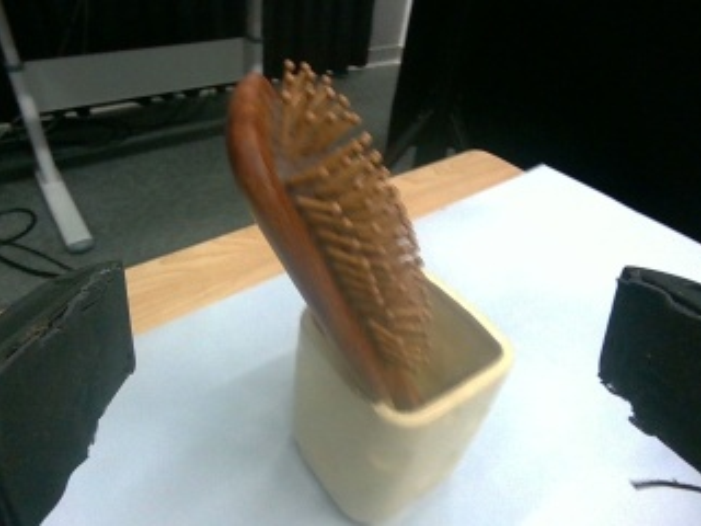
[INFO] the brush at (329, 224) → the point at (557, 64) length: 134 centimeters
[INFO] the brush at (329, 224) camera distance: 14 centimeters
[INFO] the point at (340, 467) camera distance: 24 centimeters
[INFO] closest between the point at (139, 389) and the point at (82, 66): the point at (139, 389)
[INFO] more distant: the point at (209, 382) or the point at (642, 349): the point at (209, 382)
